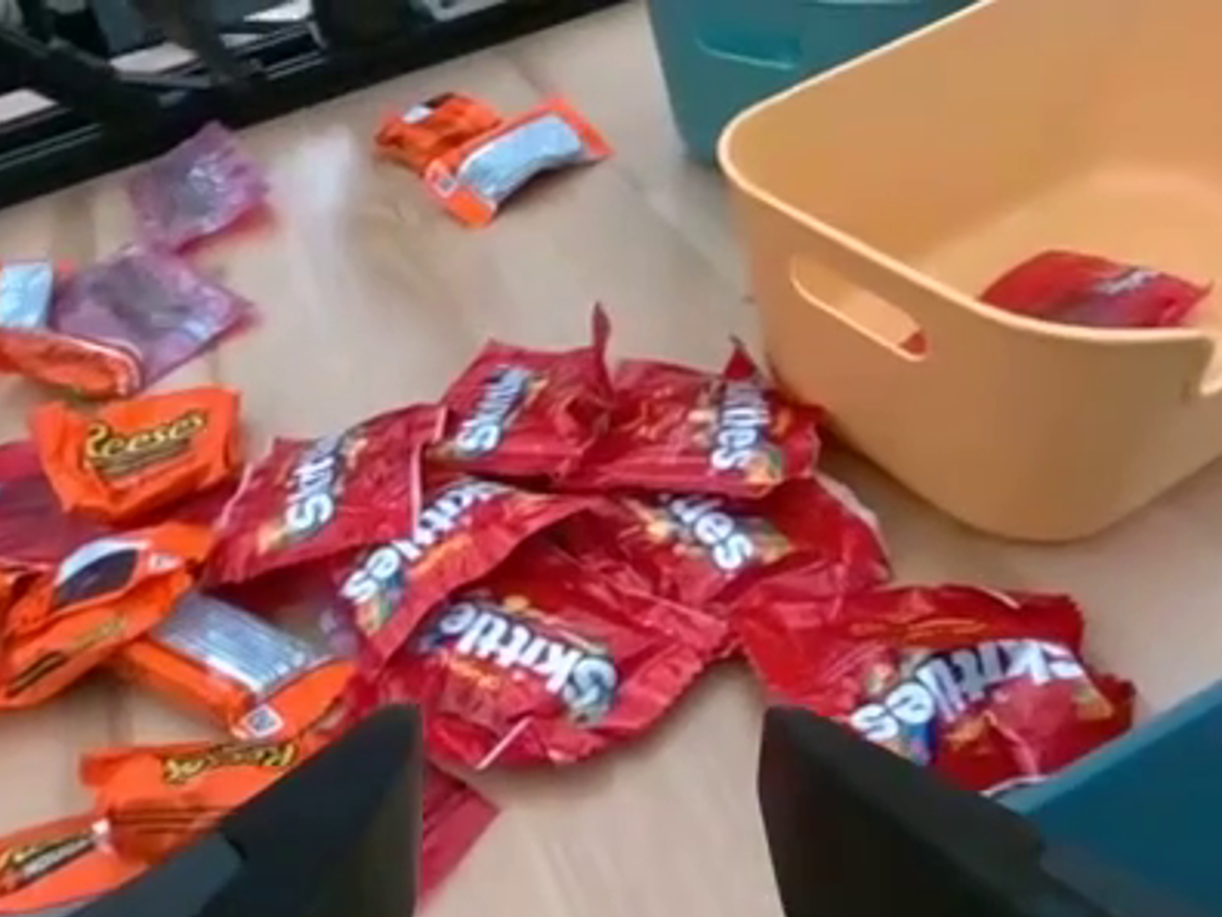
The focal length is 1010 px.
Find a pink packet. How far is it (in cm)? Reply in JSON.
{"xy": [199, 186], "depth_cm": 50.7}
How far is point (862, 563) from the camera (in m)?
0.26
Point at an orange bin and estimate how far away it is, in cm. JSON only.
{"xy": [1192, 140], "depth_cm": 34.1}
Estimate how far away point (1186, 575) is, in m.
0.25
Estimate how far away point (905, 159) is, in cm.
32.0
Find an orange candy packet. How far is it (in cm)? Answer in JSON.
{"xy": [137, 452], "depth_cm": 34.0}
